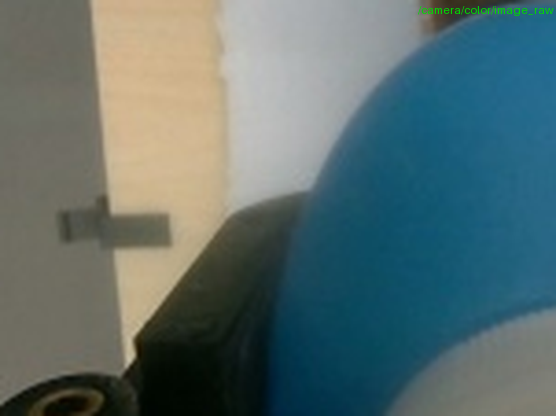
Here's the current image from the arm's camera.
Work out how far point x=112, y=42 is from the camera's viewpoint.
Its depth is about 49.0 cm.
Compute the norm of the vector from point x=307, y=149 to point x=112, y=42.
12.9 cm or so.
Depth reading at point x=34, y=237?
It's roughly 113.9 cm from the lens.
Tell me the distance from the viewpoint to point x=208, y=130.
Its depth is about 48.5 cm.
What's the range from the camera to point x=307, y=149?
Approximately 46.6 cm.
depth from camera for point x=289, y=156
Estimated at 47.0 cm.
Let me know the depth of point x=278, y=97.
It's about 46.6 cm away.
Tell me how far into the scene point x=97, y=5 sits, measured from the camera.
It's roughly 48.8 cm from the lens.
